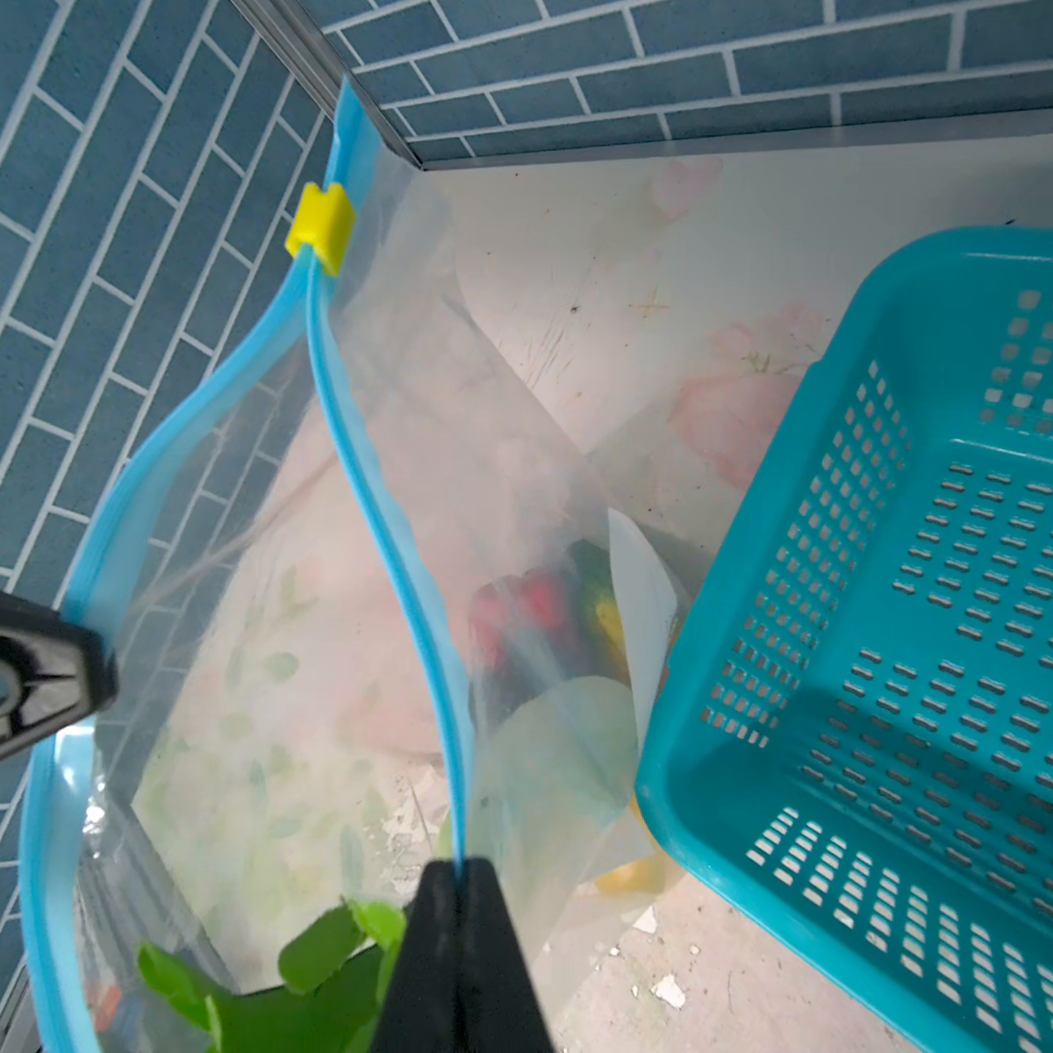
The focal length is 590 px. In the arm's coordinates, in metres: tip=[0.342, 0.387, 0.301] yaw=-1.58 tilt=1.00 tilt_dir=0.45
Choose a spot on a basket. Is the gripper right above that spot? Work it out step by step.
Basket: pixel (960, 765)
Going straight down, the gripper lands at: (708, 842)
Offset right in the image ≈ 0.095 m
Offset up in the image ≈ 0.029 m
Image right, in the arm's axes = (cos(yaw), sin(yaw)) = (cos(-1.58), sin(-1.58)) = (-0.009, -1.000)
Image up, in the arm's axes = (-sin(yaw), cos(yaw)) = (1.000, -0.009)
Move = offset right * image right + offset up * image up = 0.095 * (-0.009, -1.000) + 0.029 * (1.000, -0.009) = (0.028, -0.095) m
New position = tip + move = (0.342, 0.387) + (0.028, -0.095) = (0.370, 0.292) m
Length of the move = sqrt(0.028^2 + (-0.095)^2) = 0.099 m
Lined up (within 0.02 m)? 0.099 >= 0.02, so no
